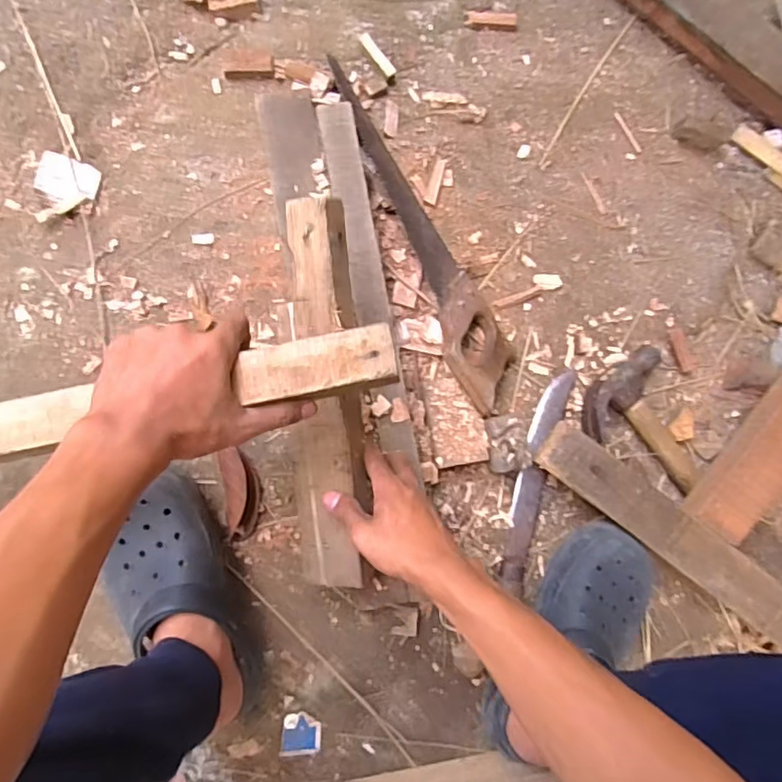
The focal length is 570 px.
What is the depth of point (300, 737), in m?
0.64
